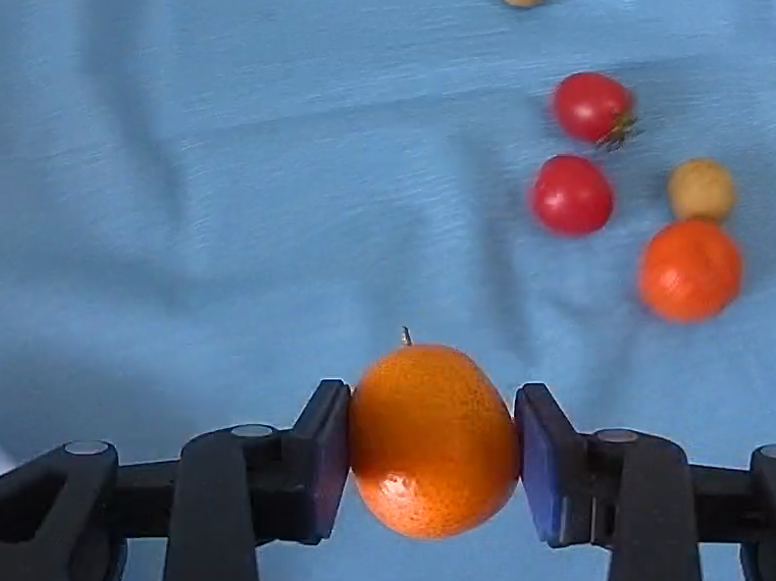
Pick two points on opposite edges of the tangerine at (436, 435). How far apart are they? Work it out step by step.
Physical span: about 3.1 cm
Edges: (365, 505), (491, 383)
Apparent span = sqrt((491 - 365)^2 + (505 - 383)^2) = 175 px
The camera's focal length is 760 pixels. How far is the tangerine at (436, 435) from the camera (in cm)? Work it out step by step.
Depth = focal length * physical span / apparent span = 760 * 3.1 / 175 = 13.5 cm
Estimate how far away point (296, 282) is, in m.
0.26
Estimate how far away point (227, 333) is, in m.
0.25
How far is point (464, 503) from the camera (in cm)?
12.3
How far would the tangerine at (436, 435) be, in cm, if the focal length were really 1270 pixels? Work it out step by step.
Depth = focal length * physical span / apparent span = 1270 * 3.1 / 175 = 22.5 cm
